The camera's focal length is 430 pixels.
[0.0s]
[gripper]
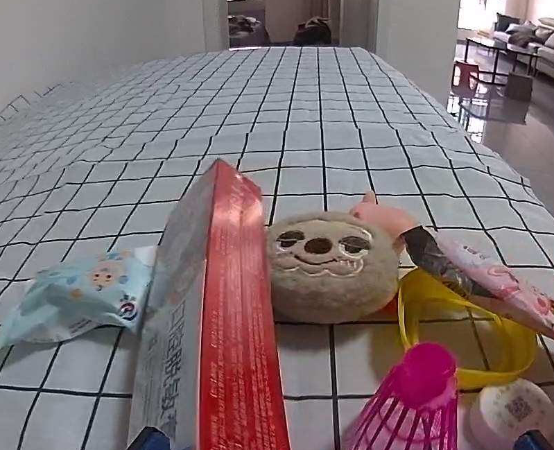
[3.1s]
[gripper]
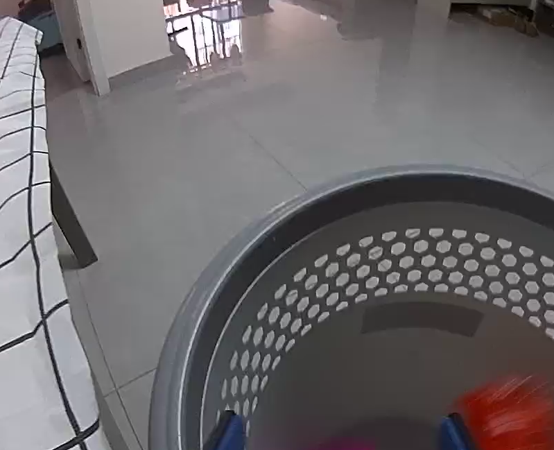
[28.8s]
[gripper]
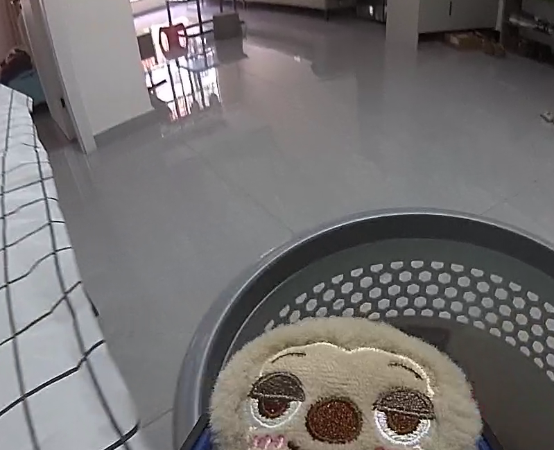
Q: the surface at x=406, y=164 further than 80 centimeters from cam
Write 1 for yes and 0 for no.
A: 1
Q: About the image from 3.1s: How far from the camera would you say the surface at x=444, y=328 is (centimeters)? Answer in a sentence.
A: It's about 27.1 centimeters away.
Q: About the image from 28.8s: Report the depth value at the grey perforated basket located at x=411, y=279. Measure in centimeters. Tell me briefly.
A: 28.7 centimeters.
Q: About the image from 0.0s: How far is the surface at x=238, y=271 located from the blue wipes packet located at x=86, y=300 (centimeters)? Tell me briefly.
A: Around 9.3 centimeters, point to point.
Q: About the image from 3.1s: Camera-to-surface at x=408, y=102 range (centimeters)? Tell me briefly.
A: Somewhere near 177.5 centimeters.
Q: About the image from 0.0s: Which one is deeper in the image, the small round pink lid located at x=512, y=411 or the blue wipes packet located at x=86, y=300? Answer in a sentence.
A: The blue wipes packet is farther.
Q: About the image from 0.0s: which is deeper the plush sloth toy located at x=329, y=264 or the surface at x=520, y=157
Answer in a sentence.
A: I'd go with the surface at x=520, y=157.
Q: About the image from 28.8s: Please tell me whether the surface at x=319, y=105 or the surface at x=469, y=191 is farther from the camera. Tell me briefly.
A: Farther: the surface at x=319, y=105
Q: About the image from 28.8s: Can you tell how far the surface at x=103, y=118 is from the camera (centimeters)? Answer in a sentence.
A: That's 217.6 centimeters.
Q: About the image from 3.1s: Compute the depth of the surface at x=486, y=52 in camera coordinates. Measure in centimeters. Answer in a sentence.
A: It's 233.2 centimeters away.
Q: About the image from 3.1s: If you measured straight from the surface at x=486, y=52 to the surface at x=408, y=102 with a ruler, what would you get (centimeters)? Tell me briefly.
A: Best guess: 108.6 centimeters.
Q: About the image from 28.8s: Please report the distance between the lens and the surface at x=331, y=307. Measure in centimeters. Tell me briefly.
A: About 28.5 centimeters from the camera.
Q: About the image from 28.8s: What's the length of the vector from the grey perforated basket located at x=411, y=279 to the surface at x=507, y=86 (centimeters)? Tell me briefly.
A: Roughly 276.3 centimeters.
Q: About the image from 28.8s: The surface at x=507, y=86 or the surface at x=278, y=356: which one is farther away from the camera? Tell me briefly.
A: Farther: the surface at x=507, y=86
